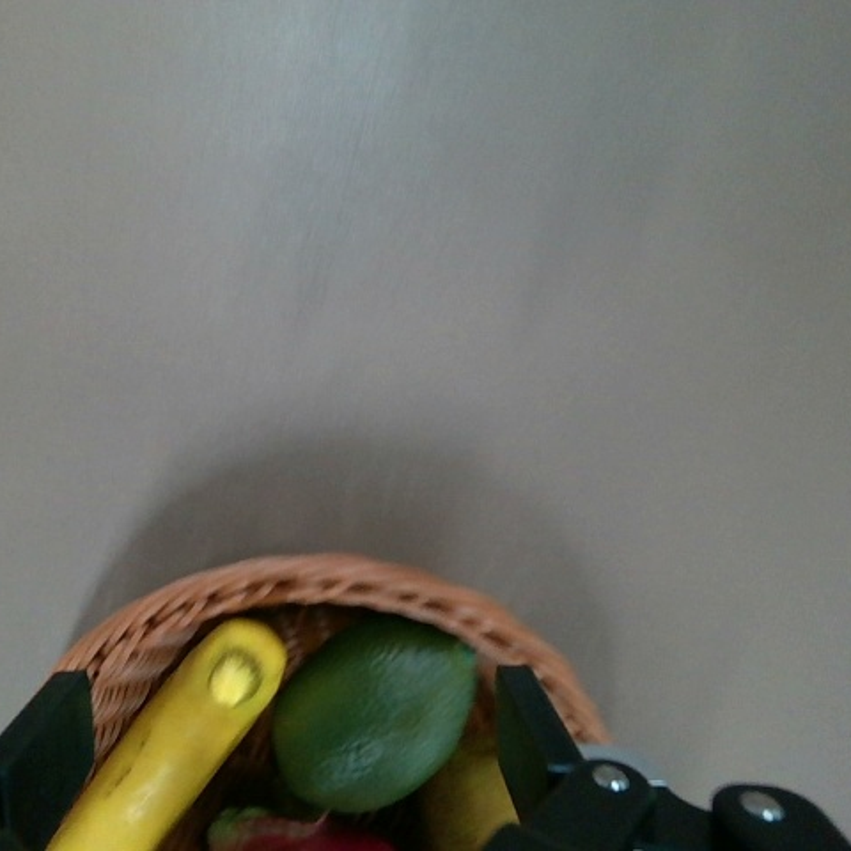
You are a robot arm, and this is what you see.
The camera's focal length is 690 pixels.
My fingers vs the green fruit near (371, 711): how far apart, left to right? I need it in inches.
right by 0.9 inches
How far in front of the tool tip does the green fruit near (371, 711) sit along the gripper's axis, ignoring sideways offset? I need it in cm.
7.0 centimetres
